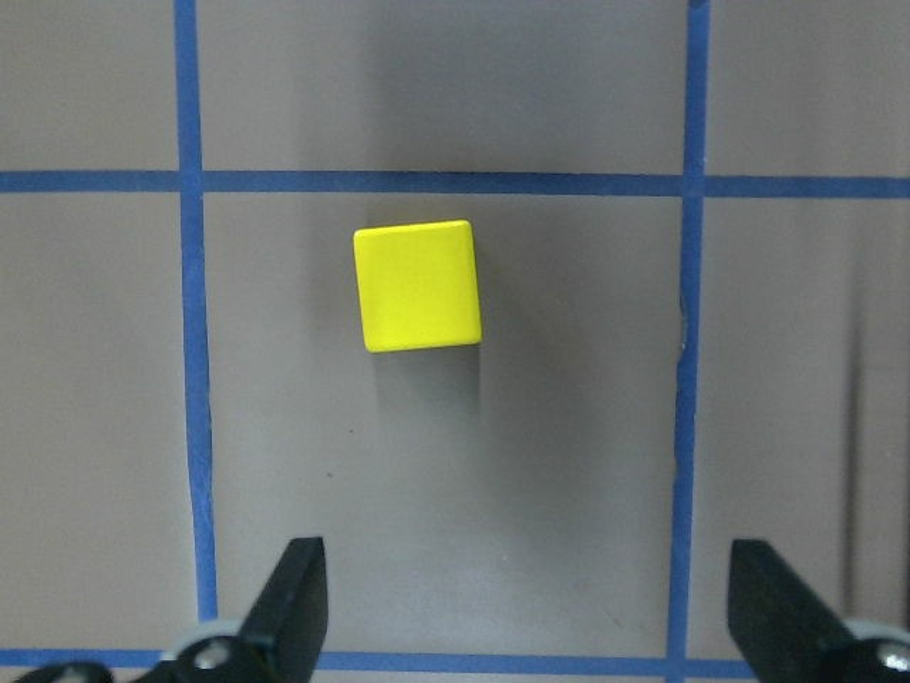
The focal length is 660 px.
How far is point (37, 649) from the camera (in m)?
0.333
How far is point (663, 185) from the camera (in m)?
0.314
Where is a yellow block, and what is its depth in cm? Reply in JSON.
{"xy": [415, 285], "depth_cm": 26.6}
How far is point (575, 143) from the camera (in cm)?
31.2
